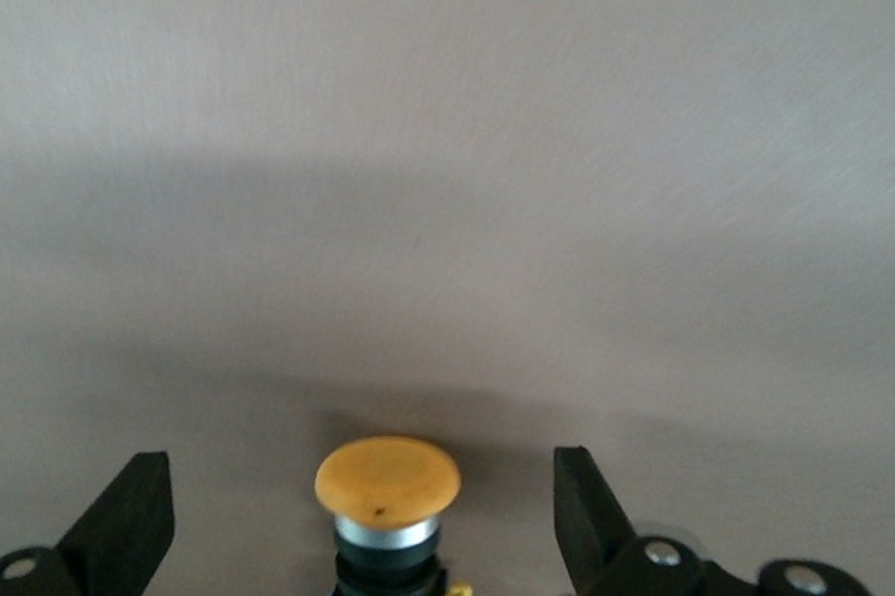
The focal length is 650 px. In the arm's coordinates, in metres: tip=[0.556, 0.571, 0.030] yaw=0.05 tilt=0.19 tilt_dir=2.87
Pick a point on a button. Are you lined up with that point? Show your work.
Button: pixel (388, 510)
Where the gripper would land: (380, 431)
Offset right in the picture ≈ 0.006 m
Offset up in the picture ≈ -0.012 m
Picture right, in the arm's axes = (cos(yaw), sin(yaw)) = (cos(0.05), sin(0.05)) = (0.999, 0.050)
Picture up, in the arm's axes = (-sin(yaw), cos(yaw)) = (-0.050, 0.999)
Move = offset right × picture right + offset up × picture up = 0.006 × (0.999, 0.050) + (-0.012) × (-0.050, 0.999) = (0.007, -0.012) m
New position = tip + move = (0.556, 0.571) + (0.007, -0.012) = (0.563, 0.559) m
Length of the move = √(0.007² + (-0.012)²) = 0.014 m
Lined up (within 0.02 m)? 0.014 < 0.02, so yes
